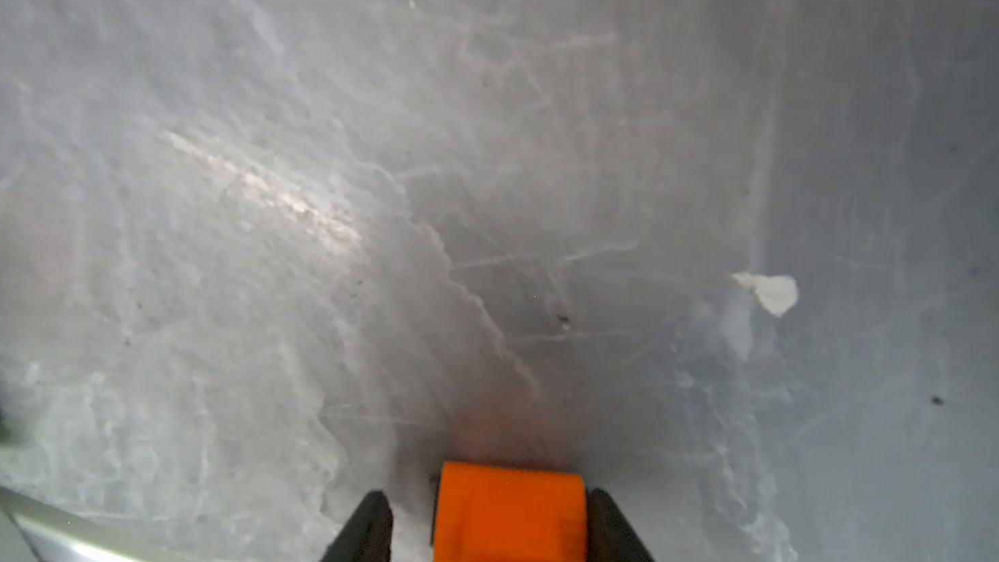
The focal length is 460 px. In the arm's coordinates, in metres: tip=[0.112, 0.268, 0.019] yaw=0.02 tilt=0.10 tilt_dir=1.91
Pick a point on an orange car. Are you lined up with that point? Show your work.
Orange car: pixel (509, 535)
Going straight down, the gripper lands at: (480, 514)
Offset right in the image ~ 0.005 m
Offset up in the image ~ 0.005 m (measured in the arm's xy plane; from this camera angle, the point appears below the landing spot)
Image right, in the arm's axes = (cos(yaw), sin(yaw)) = (cos(0.02), sin(0.02)) = (1.000, 0.020)
Image up, in the arm's axes = (-sin(yaw), cos(yaw)) = (-0.020, 1.000)
Move = offset right * image right + offset up * image up = 0.005 * (1.000, 0.020) + 0.005 * (-0.020, 1.000) = (0.005, 0.005) m
Goal = tip + move = (0.112, 0.268) + (0.005, 0.005) = (0.117, 0.273) m
Distance to move = sqrt(0.005**2 + 0.005**2) = 0.007 m
Lined up (within 0.02 m)? 0.007 < 0.02, so yes
